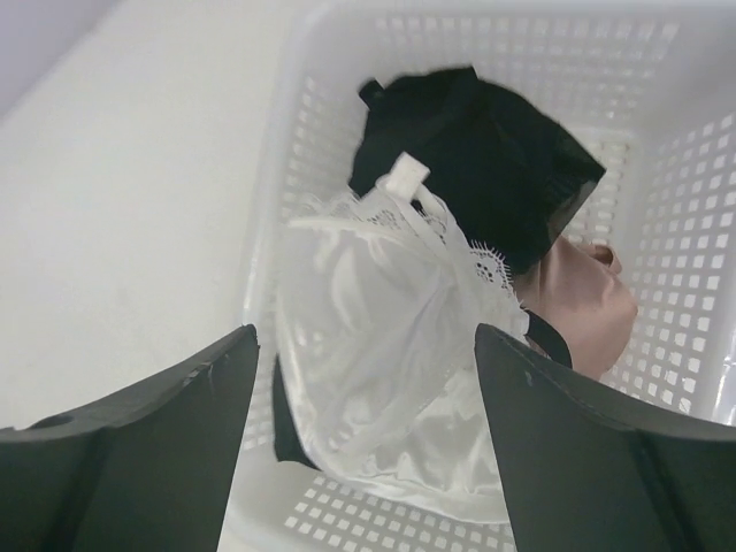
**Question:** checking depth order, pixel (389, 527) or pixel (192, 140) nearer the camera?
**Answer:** pixel (389, 527)

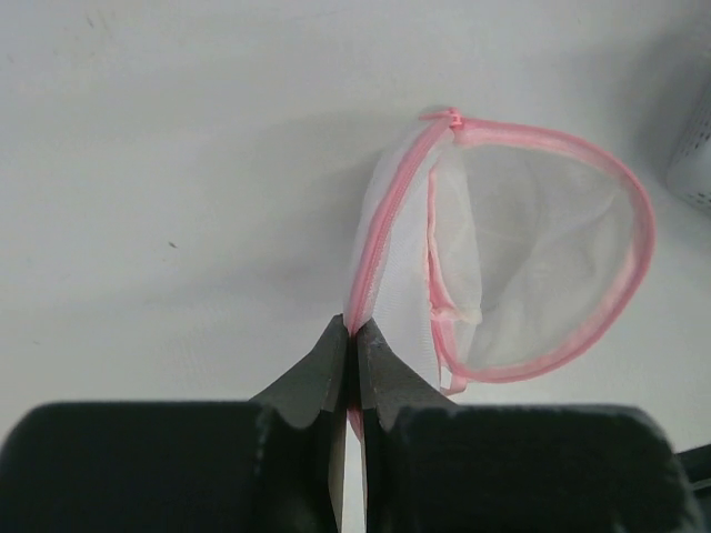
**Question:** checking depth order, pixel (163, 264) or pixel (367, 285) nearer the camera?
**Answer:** pixel (367, 285)

